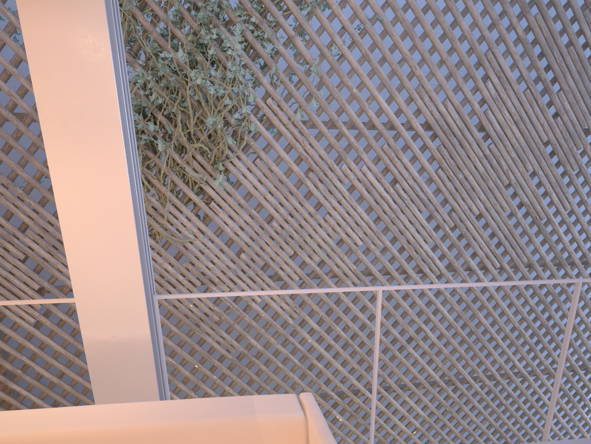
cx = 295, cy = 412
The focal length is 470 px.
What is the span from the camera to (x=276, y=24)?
7.48 feet

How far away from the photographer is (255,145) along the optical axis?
2.40 meters

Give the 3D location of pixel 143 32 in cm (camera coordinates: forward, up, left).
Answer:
(217, 174, 69)

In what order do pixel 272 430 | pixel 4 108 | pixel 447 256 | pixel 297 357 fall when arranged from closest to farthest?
1. pixel 272 430
2. pixel 4 108
3. pixel 447 256
4. pixel 297 357

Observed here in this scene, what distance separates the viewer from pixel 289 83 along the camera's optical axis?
7.66ft

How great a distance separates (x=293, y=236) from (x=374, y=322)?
1.81 metres

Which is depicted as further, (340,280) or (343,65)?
(343,65)

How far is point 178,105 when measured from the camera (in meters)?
2.22

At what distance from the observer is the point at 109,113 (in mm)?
909

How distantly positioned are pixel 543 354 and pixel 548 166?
2207mm

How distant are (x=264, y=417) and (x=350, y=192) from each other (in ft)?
7.40

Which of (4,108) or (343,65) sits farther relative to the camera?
(343,65)

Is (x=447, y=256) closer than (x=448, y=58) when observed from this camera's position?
No

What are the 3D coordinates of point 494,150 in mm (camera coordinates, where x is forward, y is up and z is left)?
(2717, 1504, -1138)

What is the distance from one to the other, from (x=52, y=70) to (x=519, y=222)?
2823 millimetres

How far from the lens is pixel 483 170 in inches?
108

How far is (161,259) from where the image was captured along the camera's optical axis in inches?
98.1

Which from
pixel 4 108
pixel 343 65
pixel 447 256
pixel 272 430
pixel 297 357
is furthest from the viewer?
pixel 297 357

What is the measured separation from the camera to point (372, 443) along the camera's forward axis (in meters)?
1.40

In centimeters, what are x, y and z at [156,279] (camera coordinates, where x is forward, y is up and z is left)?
(252, 71, 74)

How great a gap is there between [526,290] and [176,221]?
2.30m

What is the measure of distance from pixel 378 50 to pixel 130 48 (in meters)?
2.12

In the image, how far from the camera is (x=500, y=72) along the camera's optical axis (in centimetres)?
256
